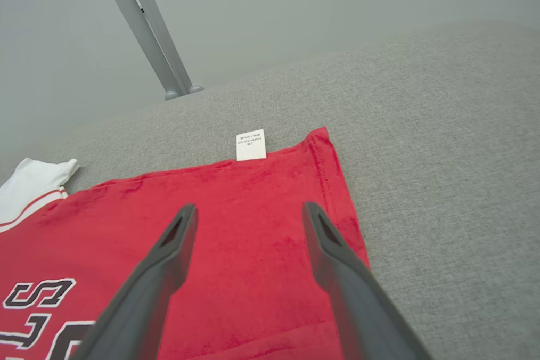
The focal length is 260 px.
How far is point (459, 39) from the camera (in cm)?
29.3
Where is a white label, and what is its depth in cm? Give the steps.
Location: (250, 145)
Edges: (236, 146), (264, 143)
Size in the image = √((264 - 236)² + (146 - 143)²) = 28 px
Real size ≈ 2.6 cm
Depth = focal length × real size / size in the image = 260 × 2.6 / 28 = 24.1 cm
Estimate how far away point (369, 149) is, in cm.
21.5
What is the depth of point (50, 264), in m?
0.228
